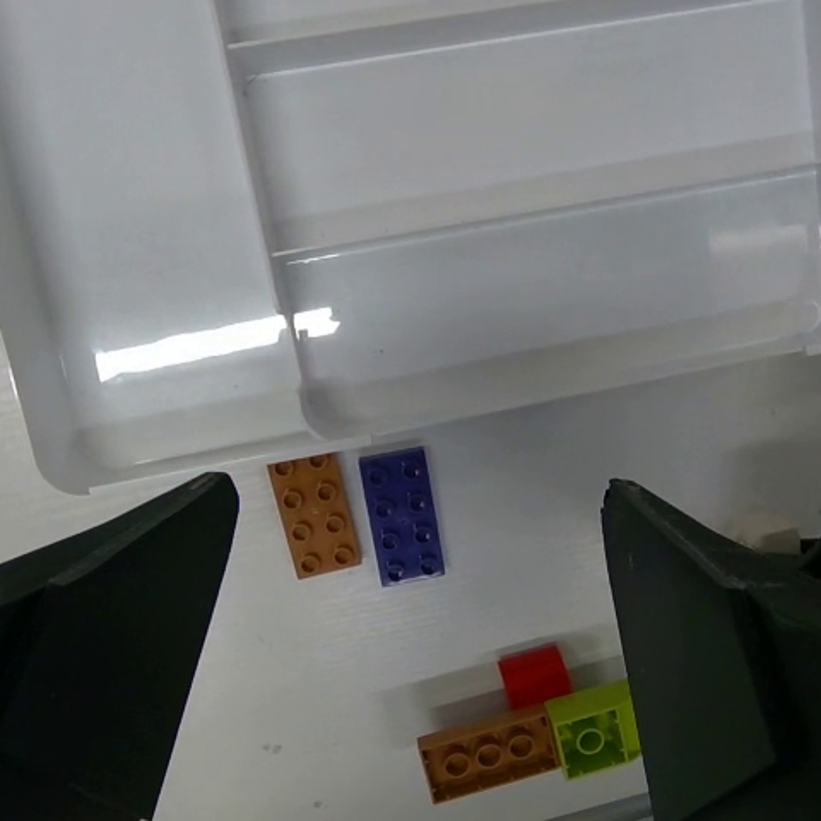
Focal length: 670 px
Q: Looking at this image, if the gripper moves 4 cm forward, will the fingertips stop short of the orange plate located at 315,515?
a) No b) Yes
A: b
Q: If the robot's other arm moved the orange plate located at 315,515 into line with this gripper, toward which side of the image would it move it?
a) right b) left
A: a
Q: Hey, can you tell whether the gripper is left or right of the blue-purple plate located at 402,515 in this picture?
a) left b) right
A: b
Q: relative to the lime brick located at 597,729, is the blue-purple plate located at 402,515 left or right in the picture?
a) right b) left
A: b
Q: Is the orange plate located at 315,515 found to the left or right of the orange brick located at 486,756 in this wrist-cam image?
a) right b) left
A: b
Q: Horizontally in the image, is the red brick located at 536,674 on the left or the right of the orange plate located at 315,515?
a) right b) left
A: a
